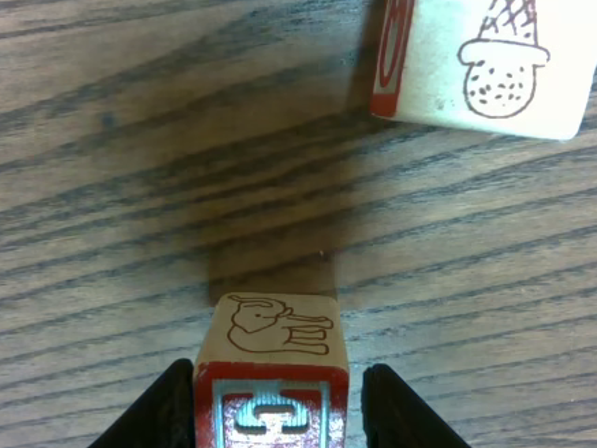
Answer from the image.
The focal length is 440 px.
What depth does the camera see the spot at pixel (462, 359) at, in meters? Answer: The depth is 0.118 m.
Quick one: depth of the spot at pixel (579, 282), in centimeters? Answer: The depth is 11.2 cm.
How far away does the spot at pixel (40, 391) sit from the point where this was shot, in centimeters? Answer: Somewhere near 12.1 cm.
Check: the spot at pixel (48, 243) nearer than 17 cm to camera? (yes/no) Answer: Yes
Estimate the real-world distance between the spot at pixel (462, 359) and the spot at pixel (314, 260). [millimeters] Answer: Just about 49 mm.
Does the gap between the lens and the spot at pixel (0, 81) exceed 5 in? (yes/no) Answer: No
